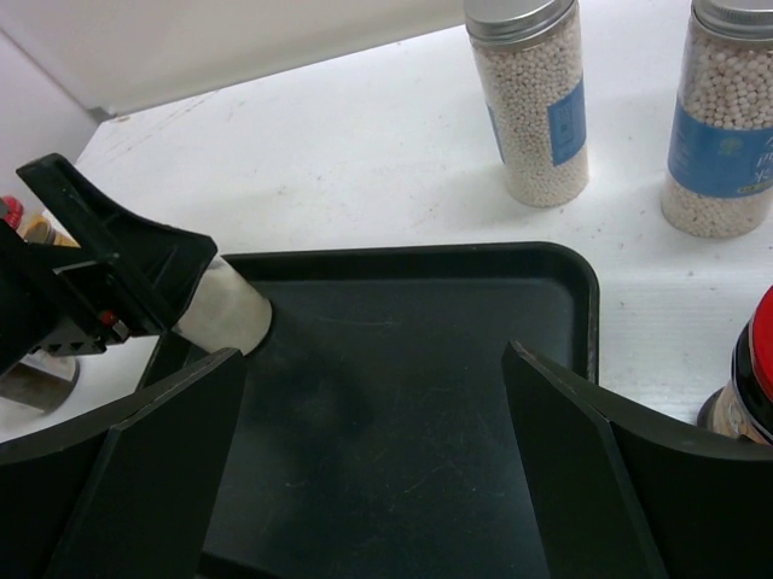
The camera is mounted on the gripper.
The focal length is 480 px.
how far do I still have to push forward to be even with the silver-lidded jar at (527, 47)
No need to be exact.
7 in
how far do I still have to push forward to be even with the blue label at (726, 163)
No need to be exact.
5 in
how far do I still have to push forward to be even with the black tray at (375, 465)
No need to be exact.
1 in
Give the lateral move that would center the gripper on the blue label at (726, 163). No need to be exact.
7 in right
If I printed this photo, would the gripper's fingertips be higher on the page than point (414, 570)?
yes
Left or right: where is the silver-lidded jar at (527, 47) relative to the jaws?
right
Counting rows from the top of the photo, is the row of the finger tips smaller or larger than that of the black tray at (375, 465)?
smaller
